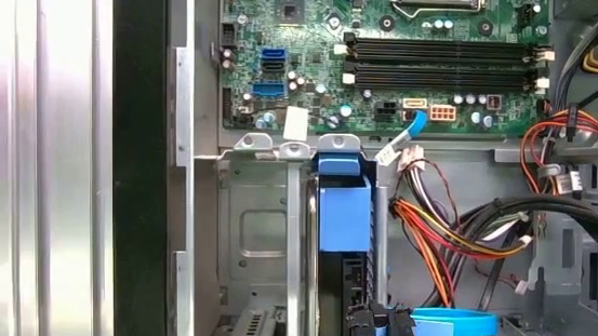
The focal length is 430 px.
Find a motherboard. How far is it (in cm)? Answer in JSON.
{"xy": [371, 13], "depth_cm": 31.4}
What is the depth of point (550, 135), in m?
0.312
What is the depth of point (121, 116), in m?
0.153
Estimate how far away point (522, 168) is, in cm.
31.3
